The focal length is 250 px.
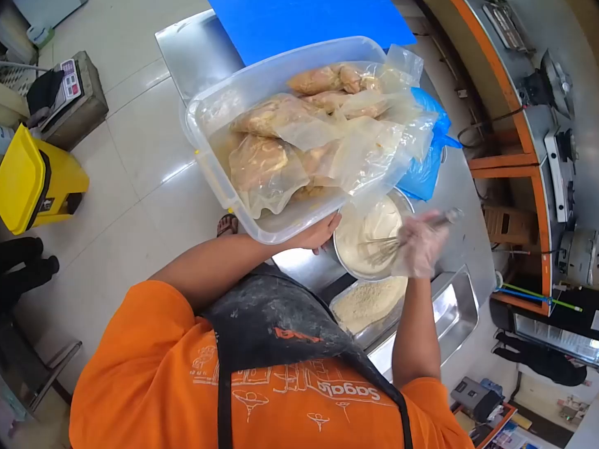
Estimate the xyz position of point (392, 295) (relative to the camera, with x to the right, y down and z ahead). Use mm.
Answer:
(268, 210, 685)

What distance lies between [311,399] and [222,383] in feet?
0.28

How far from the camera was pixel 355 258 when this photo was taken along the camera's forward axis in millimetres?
597

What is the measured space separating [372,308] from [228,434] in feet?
1.99

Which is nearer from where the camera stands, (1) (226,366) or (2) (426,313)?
(1) (226,366)

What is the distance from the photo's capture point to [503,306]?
1.81m

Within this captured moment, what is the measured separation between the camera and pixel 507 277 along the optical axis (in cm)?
204.2

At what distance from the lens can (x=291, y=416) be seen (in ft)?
0.56

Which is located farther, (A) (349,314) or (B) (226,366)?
(A) (349,314)

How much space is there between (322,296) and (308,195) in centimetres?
28.3

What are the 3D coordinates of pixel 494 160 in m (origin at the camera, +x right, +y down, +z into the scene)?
(1.310, -0.447, 1.311)

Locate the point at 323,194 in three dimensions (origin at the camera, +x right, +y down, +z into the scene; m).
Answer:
(0.046, -0.058, 0.485)

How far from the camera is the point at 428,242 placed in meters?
0.39

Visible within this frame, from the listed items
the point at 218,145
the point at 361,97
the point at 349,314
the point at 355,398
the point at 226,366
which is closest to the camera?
the point at 226,366

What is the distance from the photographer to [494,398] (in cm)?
160.7

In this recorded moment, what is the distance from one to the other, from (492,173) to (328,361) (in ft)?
6.36

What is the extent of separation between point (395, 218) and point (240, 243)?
406 mm

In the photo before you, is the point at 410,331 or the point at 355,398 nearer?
the point at 355,398

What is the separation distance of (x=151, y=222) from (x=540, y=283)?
292.4 centimetres

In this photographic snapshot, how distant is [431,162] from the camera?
0.60 meters

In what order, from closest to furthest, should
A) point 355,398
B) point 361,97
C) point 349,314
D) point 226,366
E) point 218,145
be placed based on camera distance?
1. point 226,366
2. point 355,398
3. point 361,97
4. point 218,145
5. point 349,314

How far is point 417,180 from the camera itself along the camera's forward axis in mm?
628

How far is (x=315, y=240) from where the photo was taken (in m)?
0.49
